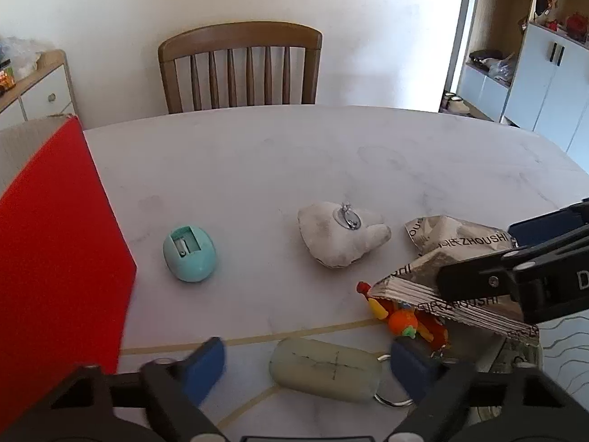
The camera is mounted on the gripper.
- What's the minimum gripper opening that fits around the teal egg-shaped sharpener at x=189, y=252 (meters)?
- I'd estimate 0.031 meters.
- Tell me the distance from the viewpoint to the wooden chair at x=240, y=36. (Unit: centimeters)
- Roughly 75.7 centimeters.
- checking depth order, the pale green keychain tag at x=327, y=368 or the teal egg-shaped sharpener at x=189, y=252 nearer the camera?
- Pretty sure it's the pale green keychain tag.
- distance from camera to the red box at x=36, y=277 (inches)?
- Approximately 3.6 inches.
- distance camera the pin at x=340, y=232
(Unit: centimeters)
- Its depth is about 19.4 centimeters.
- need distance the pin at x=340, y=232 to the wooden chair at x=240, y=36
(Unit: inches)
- 33.2 inches
